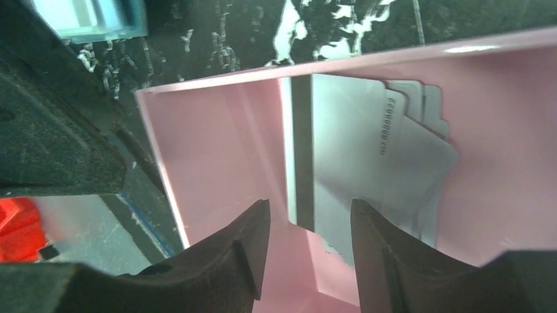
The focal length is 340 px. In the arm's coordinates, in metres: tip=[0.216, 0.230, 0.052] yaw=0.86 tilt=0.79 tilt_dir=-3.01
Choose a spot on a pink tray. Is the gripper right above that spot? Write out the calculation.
Pink tray: at (541, 88)
Where the gripper would land: (327, 183)
Error right in the picture ≈ 0.079 m
Error up in the picture ≈ 0.052 m
Picture right, in the arm's axes = (cos(yaw), sin(yaw)) = (cos(0.86), sin(0.86)) = (0.652, 0.758)
Picture up, in the arm's axes = (-sin(yaw), cos(yaw)) = (-0.758, 0.652)
Move = error right · picture right + error up · picture up = 0.079 · (0.652, 0.758) + 0.052 · (-0.758, 0.652) = (0.012, 0.094) m
Goal = tip + move = (0.216, 0.230) + (0.012, 0.094) = (0.228, 0.324) m
Length of the move = √(0.012² + 0.094²) = 0.095 m
Lined up (within 0.02 m)? 0.095 ≥ 0.02, so no
